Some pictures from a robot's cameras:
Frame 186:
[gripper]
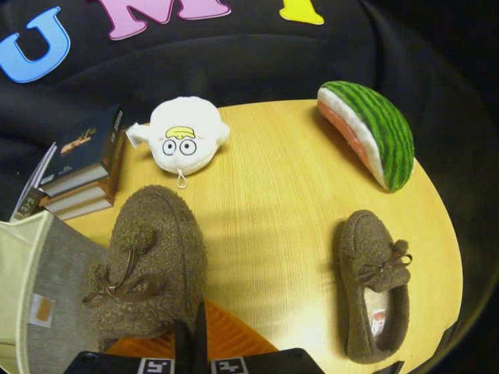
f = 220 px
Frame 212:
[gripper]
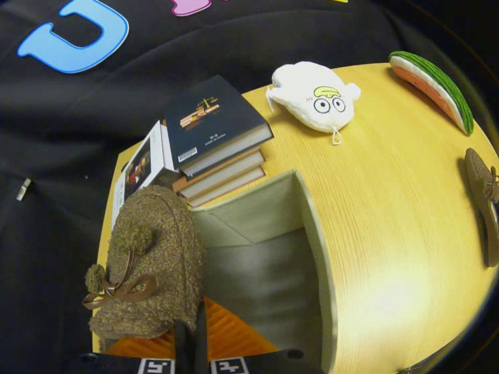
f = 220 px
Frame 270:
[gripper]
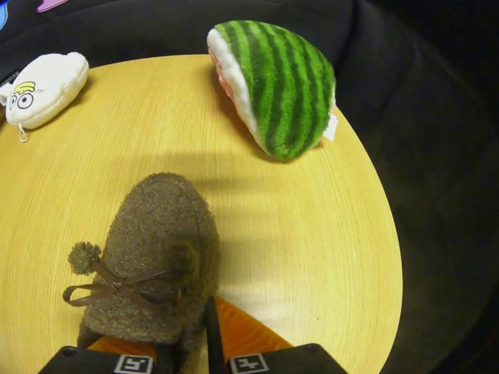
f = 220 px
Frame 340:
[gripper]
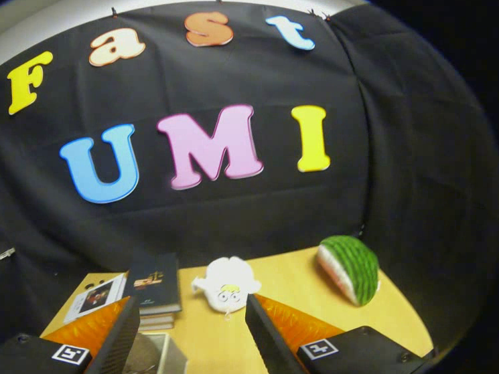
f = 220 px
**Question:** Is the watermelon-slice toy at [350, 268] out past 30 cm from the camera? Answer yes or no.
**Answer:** Yes.

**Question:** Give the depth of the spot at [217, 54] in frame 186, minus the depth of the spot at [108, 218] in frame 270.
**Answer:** 37.0 cm.

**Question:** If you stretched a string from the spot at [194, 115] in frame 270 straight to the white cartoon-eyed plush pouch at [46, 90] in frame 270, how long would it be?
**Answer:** 25.5 cm.

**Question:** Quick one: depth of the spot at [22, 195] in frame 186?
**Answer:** 32.0 cm.

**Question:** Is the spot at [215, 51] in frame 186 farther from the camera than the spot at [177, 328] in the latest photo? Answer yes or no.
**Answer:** Yes.

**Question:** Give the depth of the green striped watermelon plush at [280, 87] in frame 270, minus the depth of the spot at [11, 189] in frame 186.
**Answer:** -35.9 cm.

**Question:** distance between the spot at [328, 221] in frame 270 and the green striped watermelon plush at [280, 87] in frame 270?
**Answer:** 16.5 cm.

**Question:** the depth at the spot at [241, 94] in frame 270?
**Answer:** 21.0 cm.

